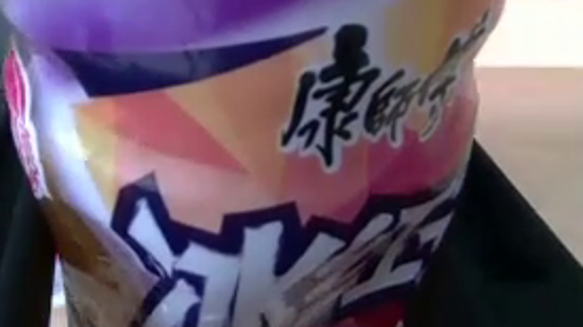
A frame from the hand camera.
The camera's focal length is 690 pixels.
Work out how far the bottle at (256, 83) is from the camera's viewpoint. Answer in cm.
6.7

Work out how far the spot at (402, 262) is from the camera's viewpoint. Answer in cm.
8.9

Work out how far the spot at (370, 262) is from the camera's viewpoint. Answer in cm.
8.6

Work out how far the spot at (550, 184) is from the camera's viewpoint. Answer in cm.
54.8

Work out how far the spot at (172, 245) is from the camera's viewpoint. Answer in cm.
7.7

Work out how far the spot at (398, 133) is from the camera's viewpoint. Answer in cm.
7.6

